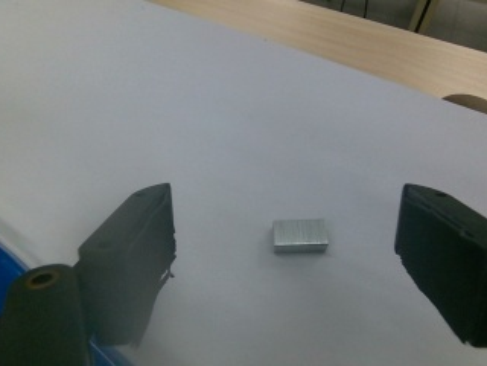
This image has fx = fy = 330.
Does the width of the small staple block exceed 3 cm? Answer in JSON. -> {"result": false}
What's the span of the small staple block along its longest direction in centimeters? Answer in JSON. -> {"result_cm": 2.4}
